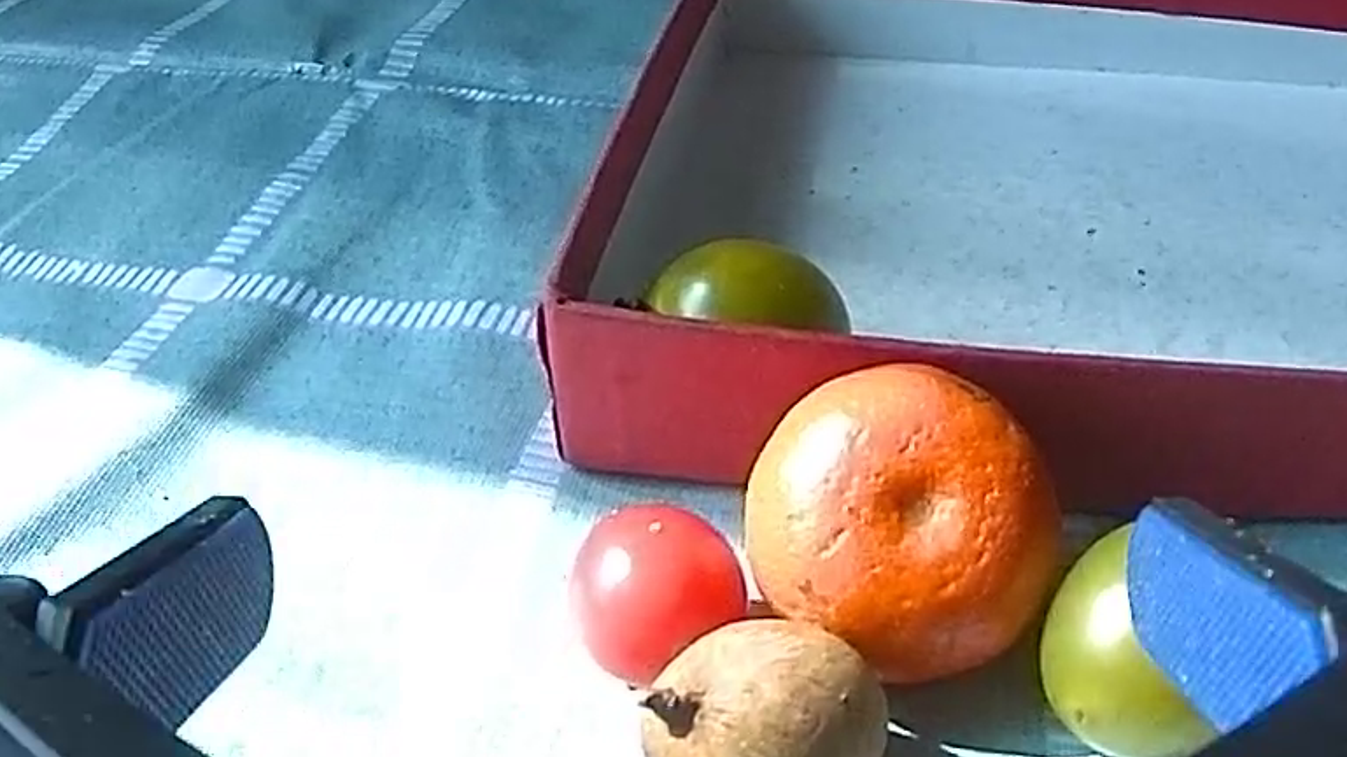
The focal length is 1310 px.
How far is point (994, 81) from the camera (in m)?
0.355
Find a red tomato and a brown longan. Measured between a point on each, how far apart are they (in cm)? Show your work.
Red tomato: at (654, 589), depth ~ 17.2 cm
Brown longan: at (764, 728), depth ~ 14.6 cm
Offset in the image plane ~ 1.7 cm
Depth offset = 17.2 - 14.6 = 2.6 cm
Total distance = sqrt(offset in the image plane**2 + depth offset**2) = sqrt(1.7**2 + 2.6**2) = 3.1 cm
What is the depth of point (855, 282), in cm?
26.8
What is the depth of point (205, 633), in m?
0.115
